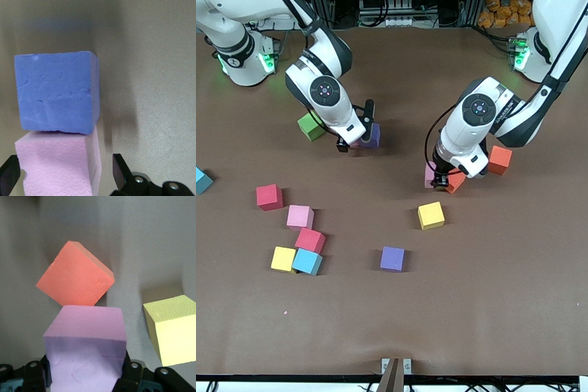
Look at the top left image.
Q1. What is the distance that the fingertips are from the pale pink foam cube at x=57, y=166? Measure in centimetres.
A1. Approximately 4.1 centimetres.

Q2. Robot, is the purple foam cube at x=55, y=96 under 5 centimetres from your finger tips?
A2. no

